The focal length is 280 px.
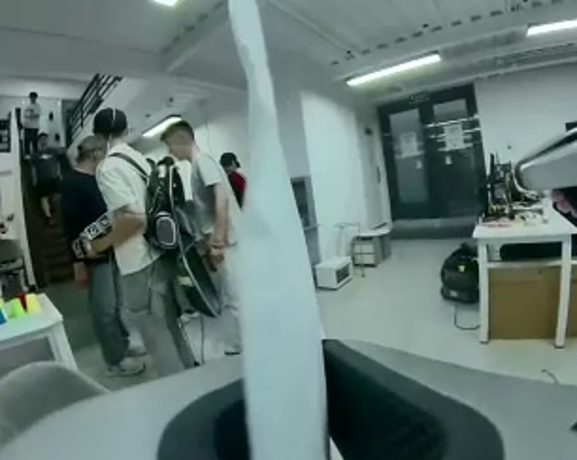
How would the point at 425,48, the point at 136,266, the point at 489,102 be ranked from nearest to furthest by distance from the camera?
the point at 136,266 < the point at 425,48 < the point at 489,102

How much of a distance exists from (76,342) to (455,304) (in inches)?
141.70

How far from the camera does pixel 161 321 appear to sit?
1461mm

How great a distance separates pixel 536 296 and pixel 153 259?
7.416 feet

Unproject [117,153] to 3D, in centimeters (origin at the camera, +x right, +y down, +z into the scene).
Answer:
(-84.7, -36.2, 126.9)

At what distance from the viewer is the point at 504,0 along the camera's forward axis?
194.4cm

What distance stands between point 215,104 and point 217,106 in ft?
0.206

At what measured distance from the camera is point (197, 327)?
274.4 cm

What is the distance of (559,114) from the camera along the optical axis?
10.393 ft

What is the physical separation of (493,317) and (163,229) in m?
2.077

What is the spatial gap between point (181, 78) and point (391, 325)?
3.462m

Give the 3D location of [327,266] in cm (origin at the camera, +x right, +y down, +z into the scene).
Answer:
(43.3, 42.0, 318.2)

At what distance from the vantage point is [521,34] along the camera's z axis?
2494 millimetres

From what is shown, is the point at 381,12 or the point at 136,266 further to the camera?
the point at 381,12

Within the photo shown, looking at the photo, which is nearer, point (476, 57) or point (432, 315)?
point (432, 315)

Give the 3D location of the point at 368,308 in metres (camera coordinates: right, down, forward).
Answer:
(0.756, 0.758, 2.617)

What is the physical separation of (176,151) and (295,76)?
7.198 feet

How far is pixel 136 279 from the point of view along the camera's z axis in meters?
1.365

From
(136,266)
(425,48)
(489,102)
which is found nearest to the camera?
(136,266)

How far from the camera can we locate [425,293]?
264.5cm

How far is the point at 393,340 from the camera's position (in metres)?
1.997

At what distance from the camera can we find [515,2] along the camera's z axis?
1936mm
